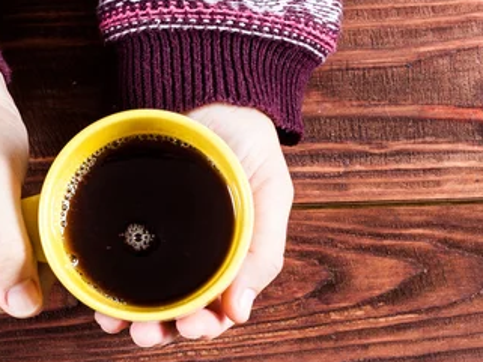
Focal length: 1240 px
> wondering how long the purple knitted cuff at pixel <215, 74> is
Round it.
It's about 9 centimeters long.
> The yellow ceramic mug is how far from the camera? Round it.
Depth: 50 centimeters.
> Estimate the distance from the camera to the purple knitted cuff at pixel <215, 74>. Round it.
Somewhere near 56 centimeters.
